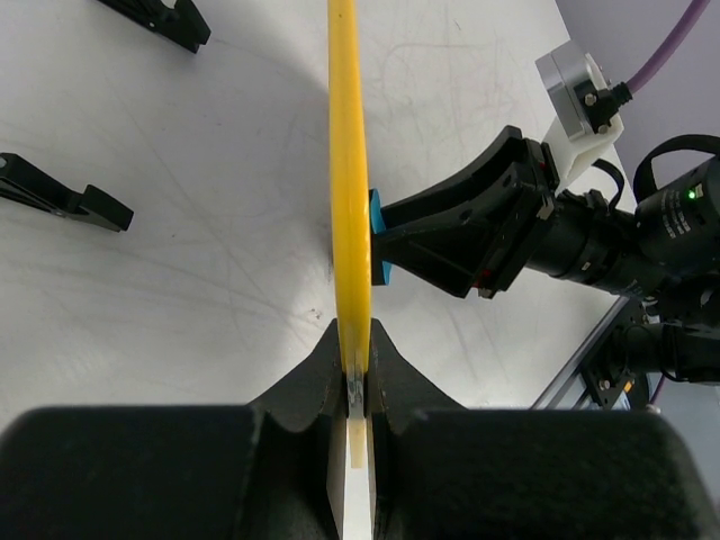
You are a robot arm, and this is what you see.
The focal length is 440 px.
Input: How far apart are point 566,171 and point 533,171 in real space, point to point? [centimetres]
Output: 1.8 centimetres
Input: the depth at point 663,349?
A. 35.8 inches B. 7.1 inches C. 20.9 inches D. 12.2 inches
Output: C
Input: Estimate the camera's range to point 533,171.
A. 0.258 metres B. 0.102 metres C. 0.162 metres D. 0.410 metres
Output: A
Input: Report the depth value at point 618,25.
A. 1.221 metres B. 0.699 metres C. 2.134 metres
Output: B
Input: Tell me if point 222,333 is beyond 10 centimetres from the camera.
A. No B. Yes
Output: B
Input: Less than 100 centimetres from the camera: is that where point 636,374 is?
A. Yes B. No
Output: A
